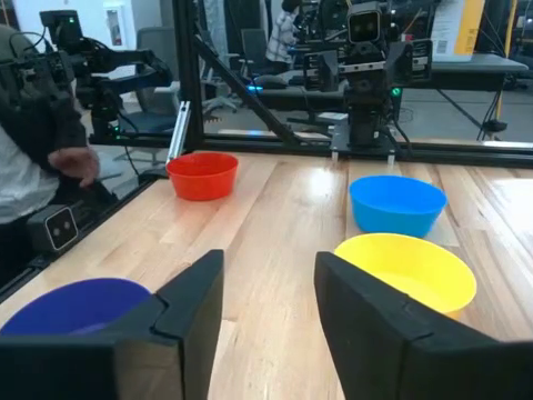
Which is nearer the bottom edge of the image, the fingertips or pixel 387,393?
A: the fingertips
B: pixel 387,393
B: pixel 387,393

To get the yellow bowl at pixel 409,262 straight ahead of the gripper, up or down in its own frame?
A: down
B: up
A: down

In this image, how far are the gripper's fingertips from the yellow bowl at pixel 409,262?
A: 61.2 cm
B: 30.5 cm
B: 30.5 cm

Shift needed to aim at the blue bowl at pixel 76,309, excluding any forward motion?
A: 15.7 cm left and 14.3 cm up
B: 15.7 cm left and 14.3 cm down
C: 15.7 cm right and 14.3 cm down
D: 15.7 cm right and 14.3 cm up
B: 15.7 cm left and 14.3 cm down

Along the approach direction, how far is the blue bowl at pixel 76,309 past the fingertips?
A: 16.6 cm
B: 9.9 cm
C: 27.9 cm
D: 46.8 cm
A: 16.6 cm

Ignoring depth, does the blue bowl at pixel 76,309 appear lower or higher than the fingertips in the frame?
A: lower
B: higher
A: lower

